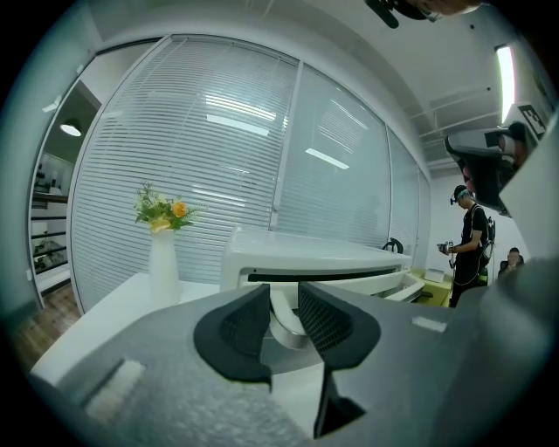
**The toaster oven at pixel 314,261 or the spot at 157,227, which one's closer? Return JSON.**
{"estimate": "toaster oven at pixel 314,261"}

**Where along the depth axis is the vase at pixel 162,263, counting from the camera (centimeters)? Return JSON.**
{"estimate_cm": 27.9}

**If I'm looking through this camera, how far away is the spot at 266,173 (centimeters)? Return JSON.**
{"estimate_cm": 58.8}

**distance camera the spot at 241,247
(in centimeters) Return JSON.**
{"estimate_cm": 14.1}

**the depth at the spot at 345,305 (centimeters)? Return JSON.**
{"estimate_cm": 6.6}

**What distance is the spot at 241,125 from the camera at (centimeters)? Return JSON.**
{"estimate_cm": 53.5}

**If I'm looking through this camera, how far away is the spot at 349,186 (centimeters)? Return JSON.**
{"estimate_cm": 78.1}

